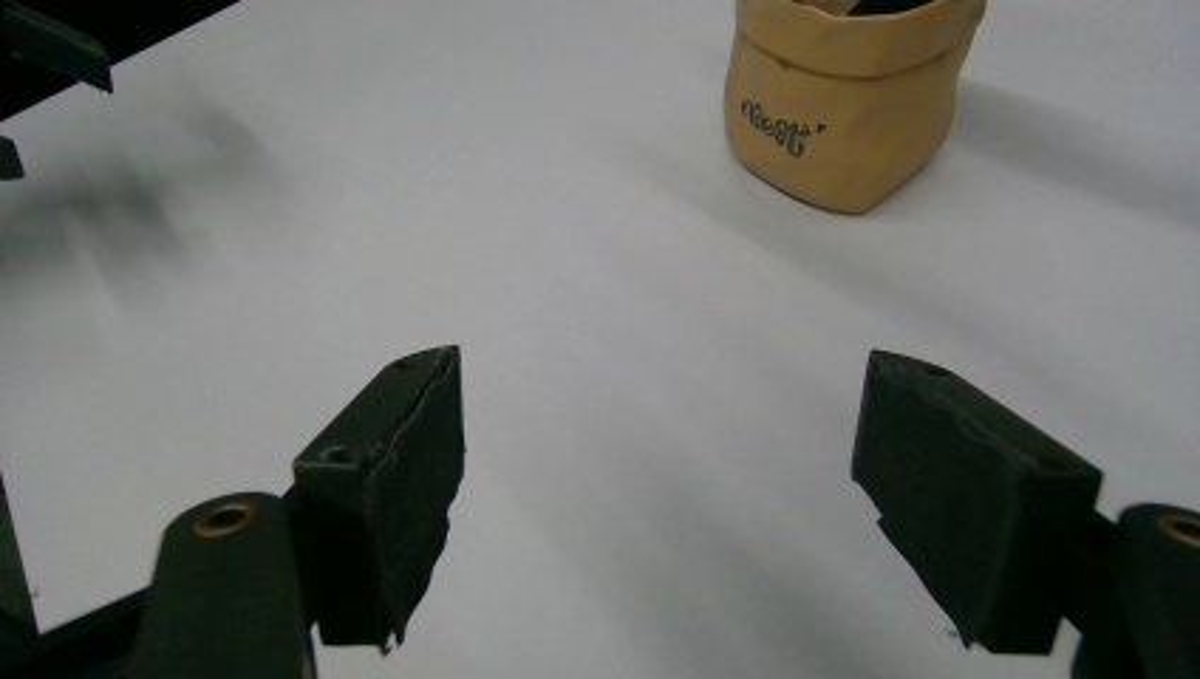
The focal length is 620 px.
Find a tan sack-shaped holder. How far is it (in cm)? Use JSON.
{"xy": [844, 77], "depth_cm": 19.1}
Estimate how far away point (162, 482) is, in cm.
22.7
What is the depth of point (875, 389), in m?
0.09
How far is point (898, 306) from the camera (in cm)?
20.5
